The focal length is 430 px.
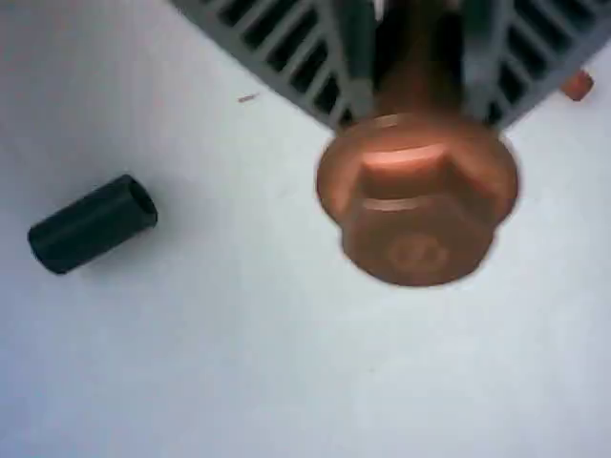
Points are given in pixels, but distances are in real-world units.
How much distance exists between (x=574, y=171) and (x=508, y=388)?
15.2 centimetres

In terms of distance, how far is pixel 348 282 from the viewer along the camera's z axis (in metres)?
0.285

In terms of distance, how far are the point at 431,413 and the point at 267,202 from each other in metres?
0.173

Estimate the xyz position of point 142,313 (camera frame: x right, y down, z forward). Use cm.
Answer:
(-9.7, 5.7, 27.7)

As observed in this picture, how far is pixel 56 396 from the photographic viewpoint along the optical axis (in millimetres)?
272

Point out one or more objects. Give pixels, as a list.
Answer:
- bolt [417, 199]

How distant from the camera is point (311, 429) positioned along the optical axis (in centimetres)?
27.7

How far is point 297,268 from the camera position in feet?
0.930

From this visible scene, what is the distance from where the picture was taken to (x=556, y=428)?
0.940 feet

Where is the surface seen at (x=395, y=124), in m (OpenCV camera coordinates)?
(0.016, -0.016, 0.068)

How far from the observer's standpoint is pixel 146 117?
280 mm

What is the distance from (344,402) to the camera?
0.917ft

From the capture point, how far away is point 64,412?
27.2cm

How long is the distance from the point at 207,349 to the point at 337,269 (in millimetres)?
98

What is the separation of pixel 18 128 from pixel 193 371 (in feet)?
0.623
